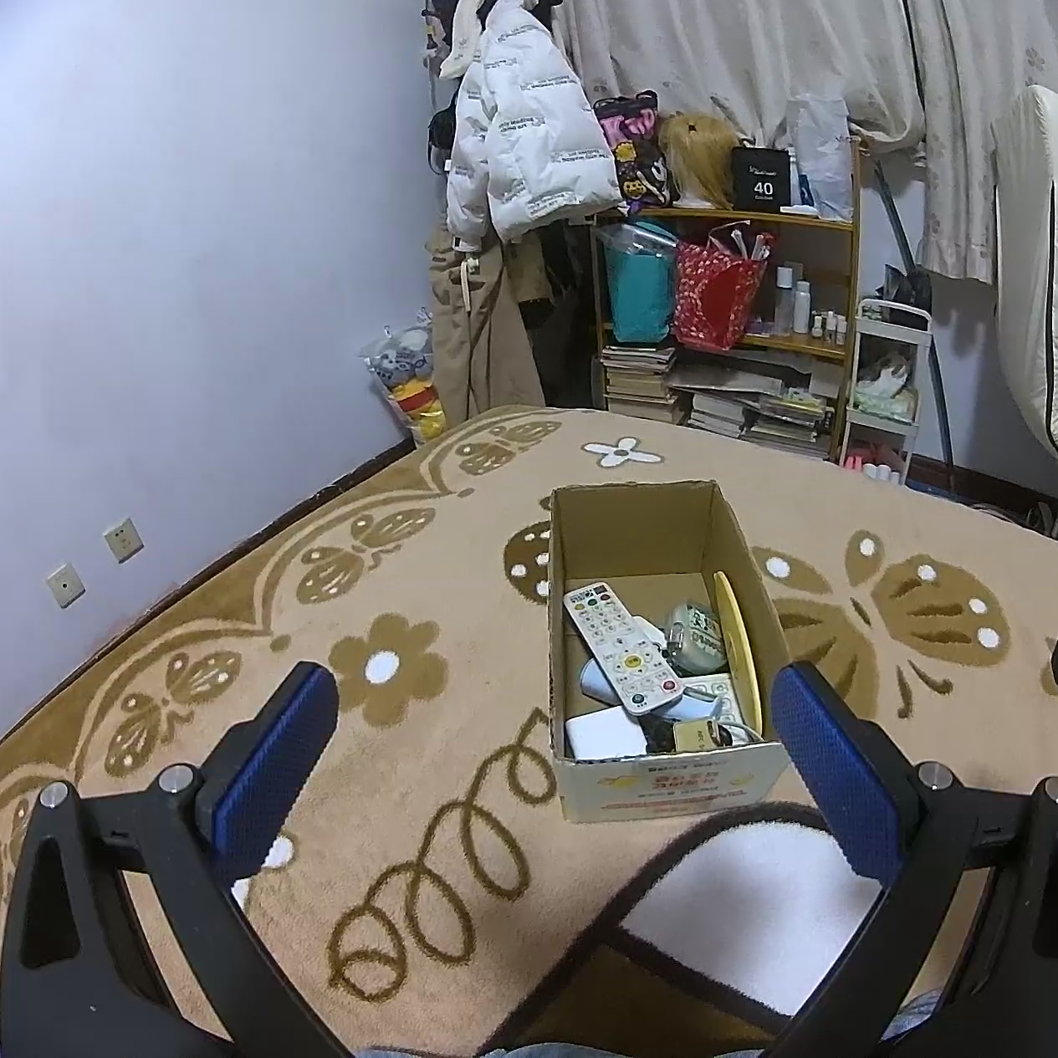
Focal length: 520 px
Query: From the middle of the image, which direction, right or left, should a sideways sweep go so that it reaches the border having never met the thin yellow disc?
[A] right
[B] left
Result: [B] left
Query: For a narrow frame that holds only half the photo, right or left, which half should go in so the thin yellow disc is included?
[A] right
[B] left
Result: [A] right
